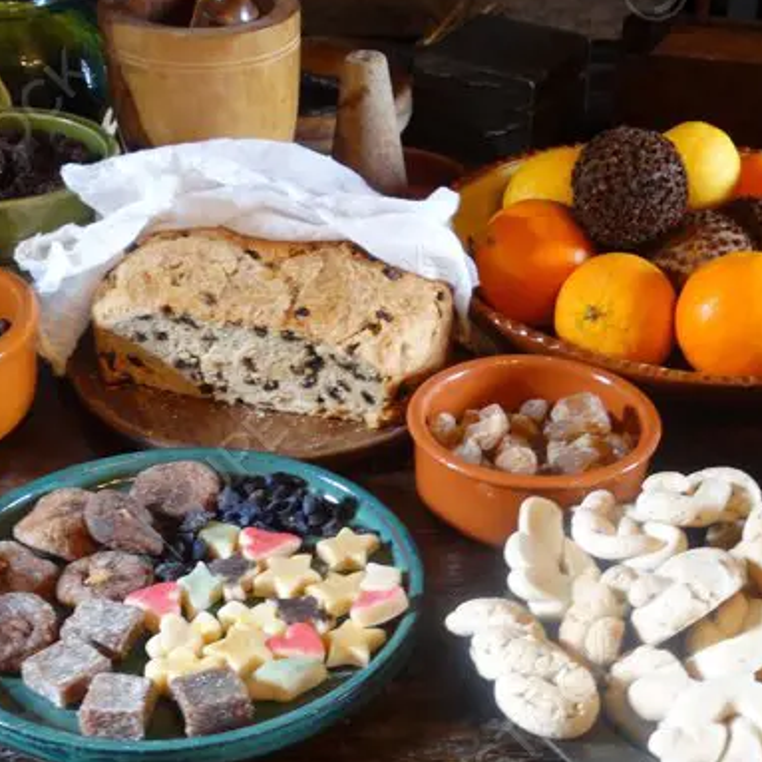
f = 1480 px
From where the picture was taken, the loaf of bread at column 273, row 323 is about 0.886 meters away.
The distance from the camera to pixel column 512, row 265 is 0.936 meters.
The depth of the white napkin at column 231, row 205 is 0.937 meters.
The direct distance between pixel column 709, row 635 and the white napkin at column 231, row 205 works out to 0.419 meters.
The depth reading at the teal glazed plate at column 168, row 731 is 0.693 meters.
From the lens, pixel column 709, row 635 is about 0.697 meters away.
